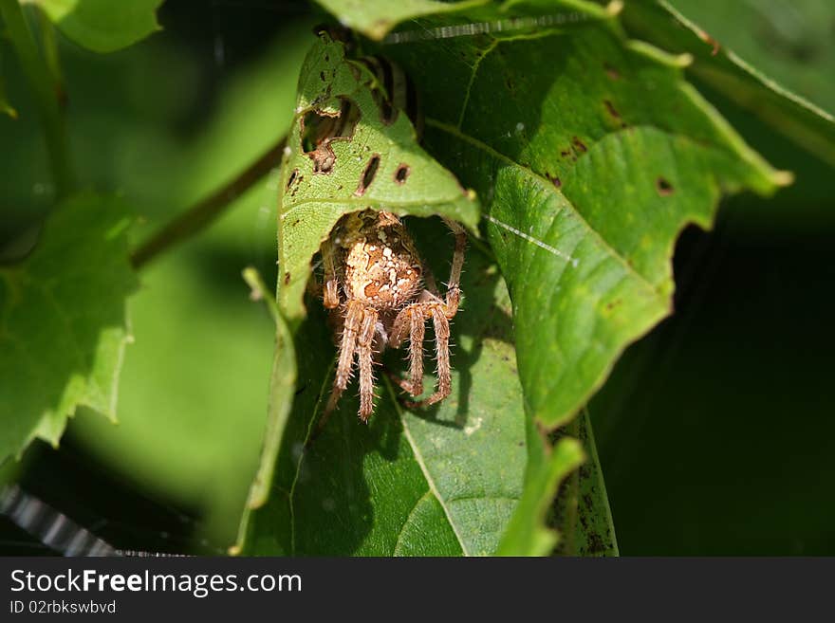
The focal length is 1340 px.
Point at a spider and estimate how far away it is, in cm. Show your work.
Pixel: (385, 303)
Edge pixels: (374, 210), (410, 406)
Size in pixels = √((410 − 374)² + (406 − 210)²) = 199 px
Physical size ≈ 2.0 cm
Distance from the camera = focal length × physical size / size in pixels = 1340 × 2.0 / 199 = 13.5 cm
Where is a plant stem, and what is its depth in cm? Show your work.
Pixel: (205, 209)
Edge pixels: (133, 265), (285, 142)
Size in pixels = √((285 − 133)² + (265 − 142)²) = 196 px
Physical size ≈ 2.3 cm
Distance from the camera = focal length × physical size / size in pixels = 1340 × 2.3 / 196 = 15.7 cm
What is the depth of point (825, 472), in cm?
18.3
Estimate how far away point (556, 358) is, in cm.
10.7
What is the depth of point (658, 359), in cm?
18.5
